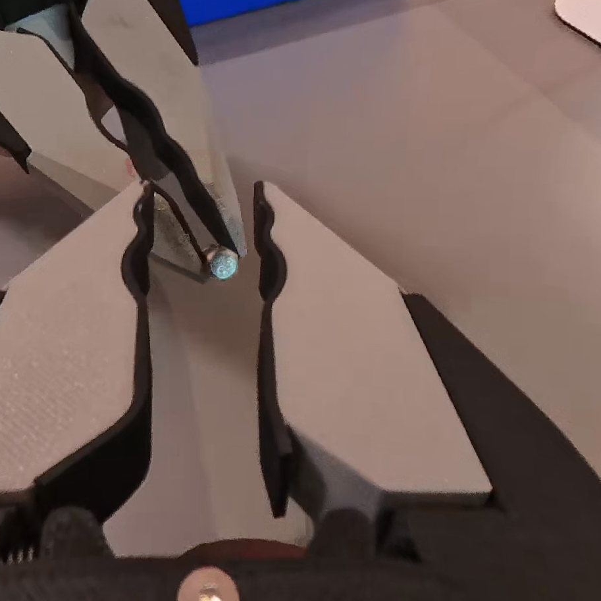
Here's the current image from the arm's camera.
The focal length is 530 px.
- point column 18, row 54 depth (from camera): 13.9 centimeters
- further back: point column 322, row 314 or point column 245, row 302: point column 245, row 302
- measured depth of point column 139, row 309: 9.0 centimeters
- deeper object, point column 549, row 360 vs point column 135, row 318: point column 549, row 360
